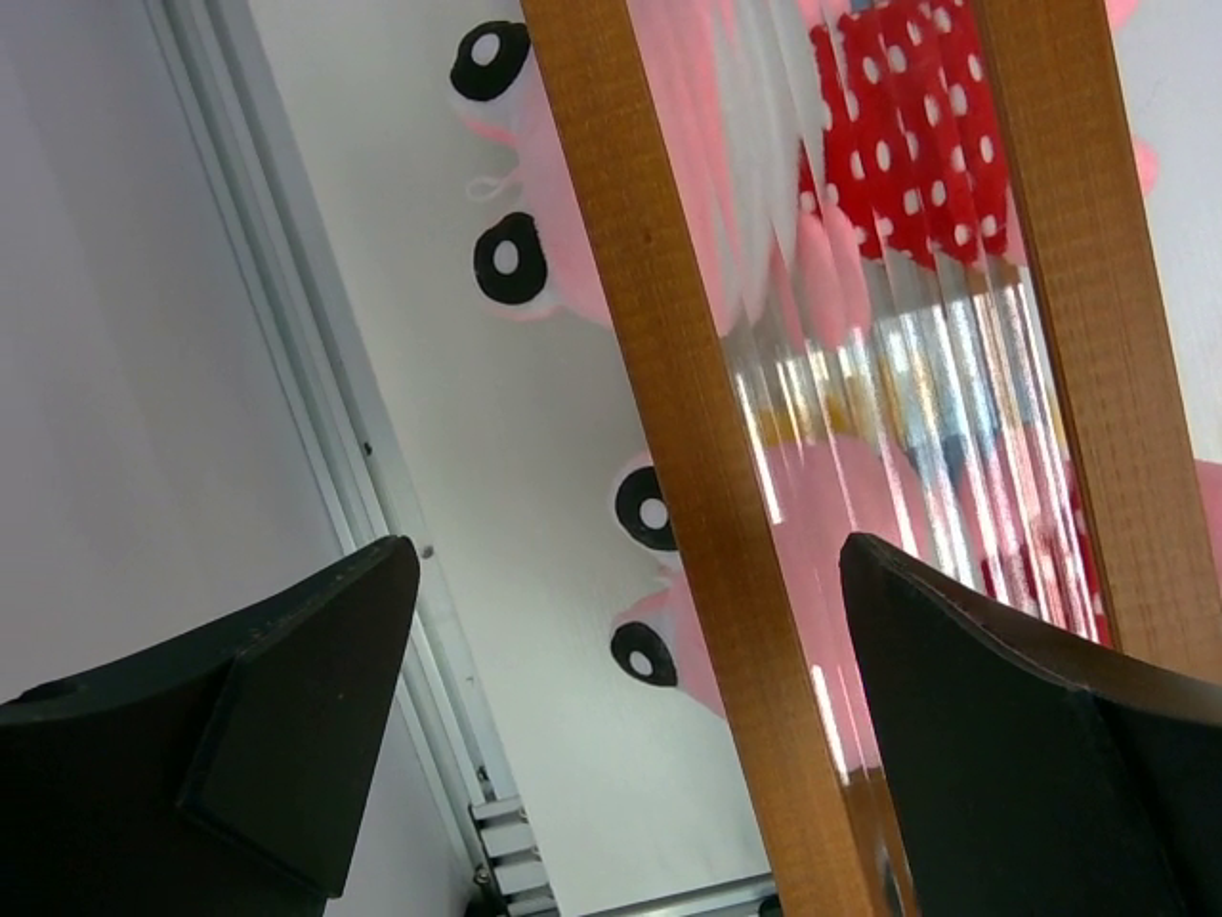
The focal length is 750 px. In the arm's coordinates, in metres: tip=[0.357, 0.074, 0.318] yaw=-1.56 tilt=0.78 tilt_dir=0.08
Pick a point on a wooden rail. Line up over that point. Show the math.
Wooden rail: at (669, 383)
Where the gripper would land: (650, 494)
Gap right in the picture ≈ 0.008 m
Gap up in the picture ≈ 0.034 m
Picture right, in the arm's axes = (cos(yaw), sin(yaw)) = (cos(-1.56), sin(-1.56)) = (0.011, -1.000)
Picture up, in the arm's axes = (-sin(yaw), cos(yaw)) = (1.000, 0.011)
Move = gap right · picture right + gap up · picture up = 0.008 · (0.011, -1.000) + 0.034 · (1.000, 0.011) = (0.034, -0.008) m
New position = tip + move = (0.357, 0.074) + (0.034, -0.008) = (0.391, 0.066) m
Distance to move = √(0.034² + (-0.008)²) = 0.035 m
Lined up already (within 0.02 m)? 0.035 ≥ 0.02, so no
